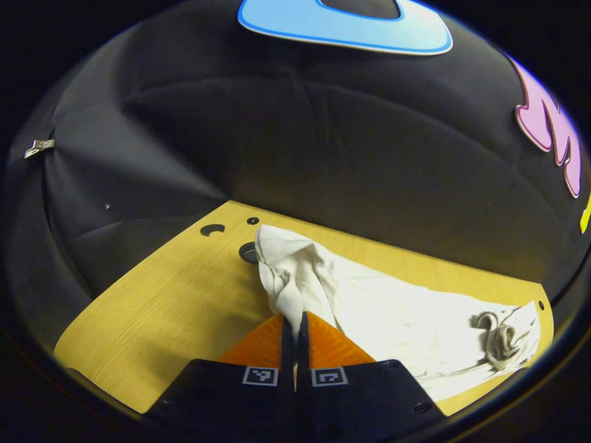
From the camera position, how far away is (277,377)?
0.053 meters

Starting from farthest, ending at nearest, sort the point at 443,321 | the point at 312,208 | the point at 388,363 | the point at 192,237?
the point at 312,208
the point at 192,237
the point at 443,321
the point at 388,363

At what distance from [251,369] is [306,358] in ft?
0.092

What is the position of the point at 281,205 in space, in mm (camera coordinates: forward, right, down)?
(363, -26, -34)

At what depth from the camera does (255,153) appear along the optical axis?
289mm

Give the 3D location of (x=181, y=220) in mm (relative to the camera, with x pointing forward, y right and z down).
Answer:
(420, -269, -3)

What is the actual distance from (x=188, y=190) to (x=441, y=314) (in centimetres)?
52.0

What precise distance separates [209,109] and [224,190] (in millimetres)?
187

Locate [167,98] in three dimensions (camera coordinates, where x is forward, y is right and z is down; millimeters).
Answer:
(225, -217, -240)

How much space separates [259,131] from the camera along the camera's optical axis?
25.5cm

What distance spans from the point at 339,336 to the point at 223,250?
8.89 inches

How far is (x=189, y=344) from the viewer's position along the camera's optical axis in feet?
0.459

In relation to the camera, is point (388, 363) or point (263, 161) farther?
point (263, 161)

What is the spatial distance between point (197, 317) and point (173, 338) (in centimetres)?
4.0

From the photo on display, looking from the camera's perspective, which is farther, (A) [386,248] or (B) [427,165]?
(A) [386,248]

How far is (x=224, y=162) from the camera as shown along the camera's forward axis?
1.055 ft

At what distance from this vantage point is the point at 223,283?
0.728ft

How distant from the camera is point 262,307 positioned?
0.662 ft

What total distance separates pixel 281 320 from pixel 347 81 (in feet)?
0.876

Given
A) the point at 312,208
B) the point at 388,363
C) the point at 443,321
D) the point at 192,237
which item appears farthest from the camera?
the point at 312,208

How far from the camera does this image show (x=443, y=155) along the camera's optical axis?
18.9 cm

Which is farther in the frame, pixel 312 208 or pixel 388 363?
pixel 312 208

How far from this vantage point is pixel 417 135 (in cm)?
18.7
